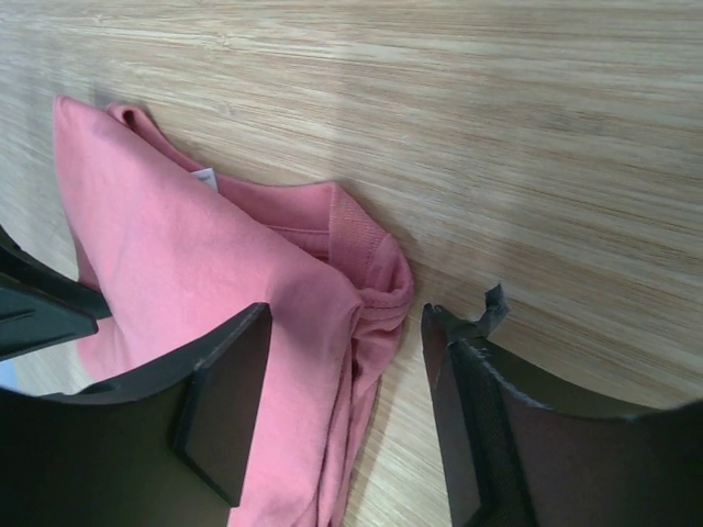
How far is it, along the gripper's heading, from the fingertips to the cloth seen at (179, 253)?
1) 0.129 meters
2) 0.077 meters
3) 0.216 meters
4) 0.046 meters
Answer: 4) 0.046 meters
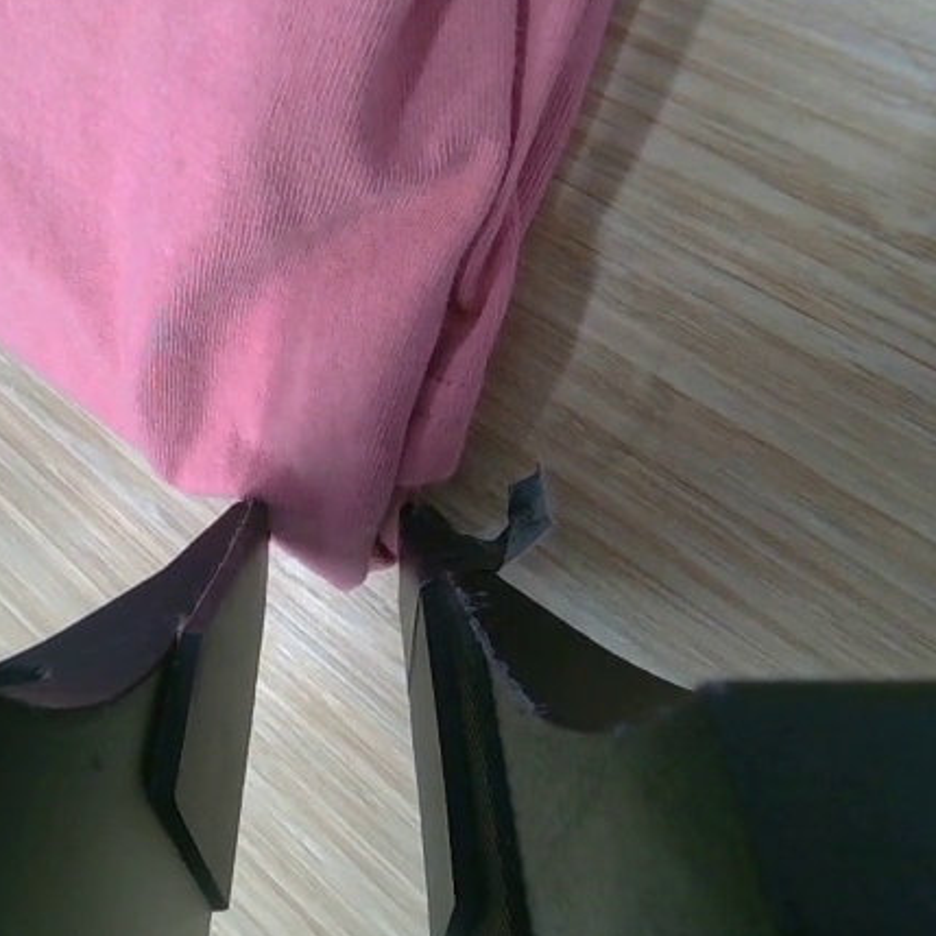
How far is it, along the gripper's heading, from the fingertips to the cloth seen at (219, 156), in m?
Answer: 0.017 meters
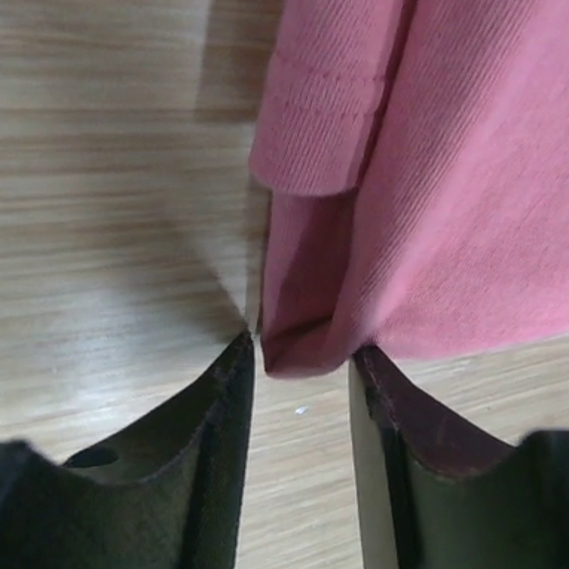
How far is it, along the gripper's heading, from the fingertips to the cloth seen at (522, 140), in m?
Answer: 0.010 meters
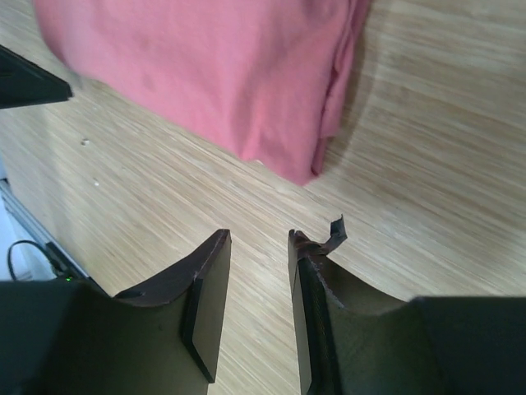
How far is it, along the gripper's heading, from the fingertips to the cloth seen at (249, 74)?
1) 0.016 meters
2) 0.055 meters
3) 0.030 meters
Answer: 2) 0.055 meters
